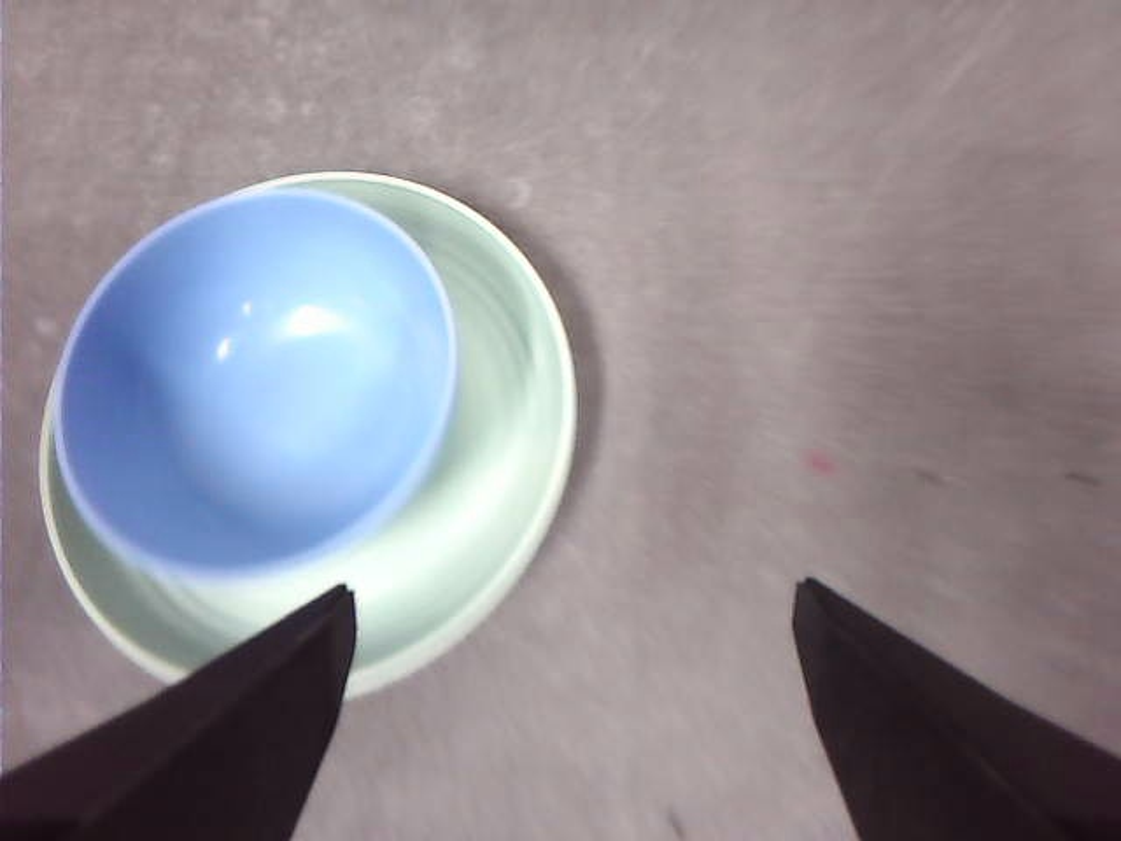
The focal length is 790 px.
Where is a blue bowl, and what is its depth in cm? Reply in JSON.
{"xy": [258, 363], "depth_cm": 32.8}
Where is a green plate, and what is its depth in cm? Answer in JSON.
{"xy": [426, 579], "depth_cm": 29.2}
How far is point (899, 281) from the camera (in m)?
0.32
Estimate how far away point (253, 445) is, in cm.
31.8
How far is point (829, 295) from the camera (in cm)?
31.7
